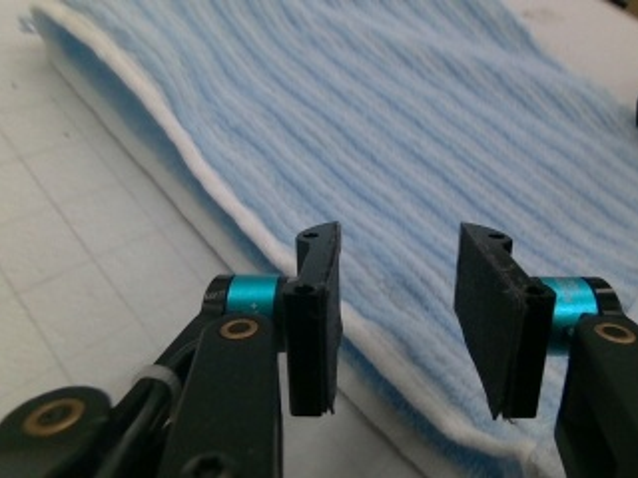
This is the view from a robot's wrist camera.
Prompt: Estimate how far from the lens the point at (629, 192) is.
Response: Around 20.8 centimetres

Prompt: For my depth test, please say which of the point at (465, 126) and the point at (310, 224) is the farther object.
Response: The point at (465, 126)

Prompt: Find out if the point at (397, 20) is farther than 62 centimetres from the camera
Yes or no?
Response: No

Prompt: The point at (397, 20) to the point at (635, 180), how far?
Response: Around 16.2 centimetres

